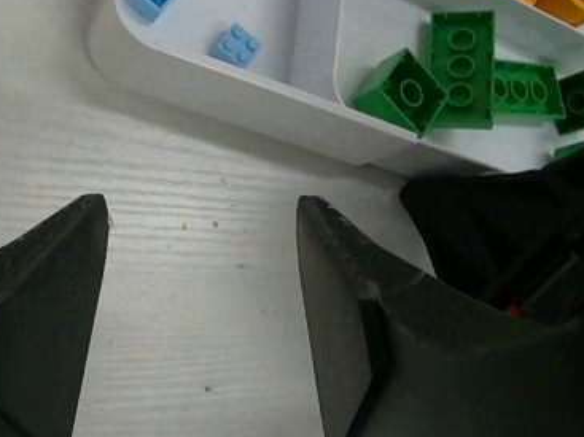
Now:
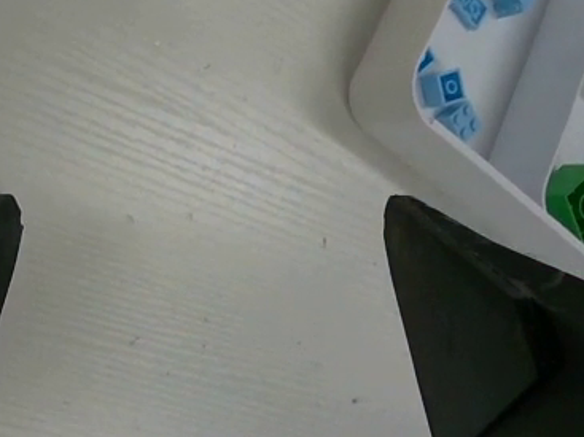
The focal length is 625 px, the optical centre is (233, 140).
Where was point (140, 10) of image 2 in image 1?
out of view
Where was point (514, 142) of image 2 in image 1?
[306, 50]
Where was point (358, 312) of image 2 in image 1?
[180, 285]
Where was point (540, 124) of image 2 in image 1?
[321, 22]
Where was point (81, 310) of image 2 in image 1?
out of view
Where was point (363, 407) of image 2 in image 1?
[222, 391]
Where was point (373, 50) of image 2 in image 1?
out of view
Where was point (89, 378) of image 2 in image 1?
out of view
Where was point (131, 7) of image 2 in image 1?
out of view
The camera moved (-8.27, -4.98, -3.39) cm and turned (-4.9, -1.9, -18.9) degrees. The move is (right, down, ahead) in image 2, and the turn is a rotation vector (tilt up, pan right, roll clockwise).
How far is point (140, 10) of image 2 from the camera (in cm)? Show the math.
In image 1: out of view, so can't triangulate
Depth by eye ≈ 24.0 cm
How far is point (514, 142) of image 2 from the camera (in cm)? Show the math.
In image 1: (306, 50)
Lens distortion: small
Corrected for the turn = (306, 50) rotated by (4.9, 1.9, 18.9) degrees = (363, 28)
Disparity in x = 363 − 514 = -151 px
Pixels from centre = 363 − 233 = 130 px
Depth = (focal length × move right − pixels from centre × move ahead) ÷ disparity = (625 × (-8.27) − 130 × (-3.39)) ÷ (-151) = (-5168.75 − (-440.7)) ÷ (-151) = -4728.05 ÷ (-151) = 31.3 cm
